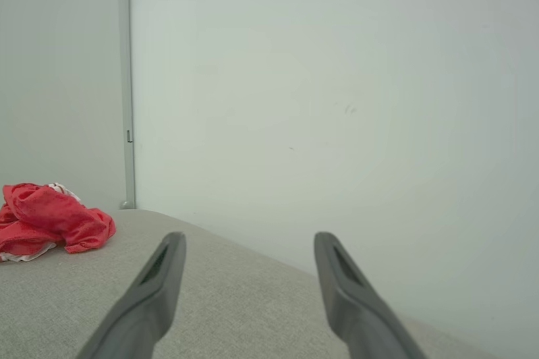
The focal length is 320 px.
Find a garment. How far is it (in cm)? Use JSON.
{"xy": [41, 224], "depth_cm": 43.1}
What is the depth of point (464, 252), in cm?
51.6
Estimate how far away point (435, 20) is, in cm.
47.3
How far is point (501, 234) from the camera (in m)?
0.481
